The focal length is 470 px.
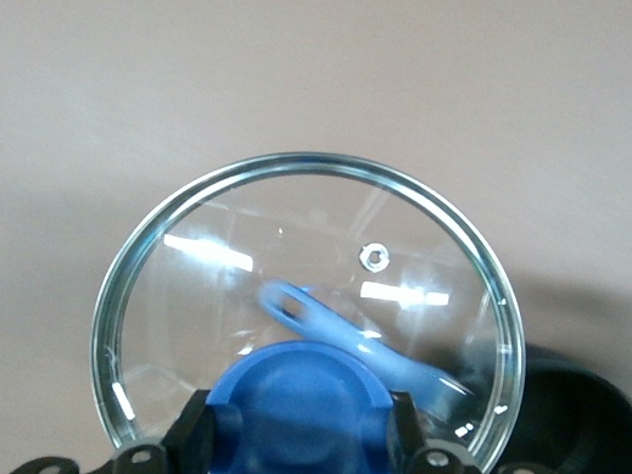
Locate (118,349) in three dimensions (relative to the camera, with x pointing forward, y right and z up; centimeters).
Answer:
(18.9, -7.9, -4.5)

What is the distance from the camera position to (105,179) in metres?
0.460

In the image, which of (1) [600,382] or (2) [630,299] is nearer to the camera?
(1) [600,382]

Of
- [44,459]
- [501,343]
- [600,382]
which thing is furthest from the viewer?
[600,382]

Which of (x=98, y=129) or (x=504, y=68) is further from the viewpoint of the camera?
(x=98, y=129)

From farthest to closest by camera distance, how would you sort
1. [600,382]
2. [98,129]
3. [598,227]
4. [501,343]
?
[98,129]
[598,227]
[600,382]
[501,343]

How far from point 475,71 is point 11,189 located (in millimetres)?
455

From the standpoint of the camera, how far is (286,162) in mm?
179

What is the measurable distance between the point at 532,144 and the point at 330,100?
189 millimetres

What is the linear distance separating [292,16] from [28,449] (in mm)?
503

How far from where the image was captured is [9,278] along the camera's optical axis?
1.554 ft

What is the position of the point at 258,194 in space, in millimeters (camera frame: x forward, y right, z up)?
(359, -43, 32)

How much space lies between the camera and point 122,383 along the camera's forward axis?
7.53 inches

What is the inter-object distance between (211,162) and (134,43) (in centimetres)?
13.2

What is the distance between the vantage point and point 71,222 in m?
0.465

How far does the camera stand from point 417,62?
16.96 inches

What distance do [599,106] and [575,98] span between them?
0.076 ft

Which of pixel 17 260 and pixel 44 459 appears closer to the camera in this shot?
pixel 44 459

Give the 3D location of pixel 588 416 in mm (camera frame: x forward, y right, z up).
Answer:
(393, 237, -155)

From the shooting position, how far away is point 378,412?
0.461 ft

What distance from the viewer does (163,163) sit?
0.455 metres

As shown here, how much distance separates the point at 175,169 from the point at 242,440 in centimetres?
35.4

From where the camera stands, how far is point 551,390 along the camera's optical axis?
0.402 metres
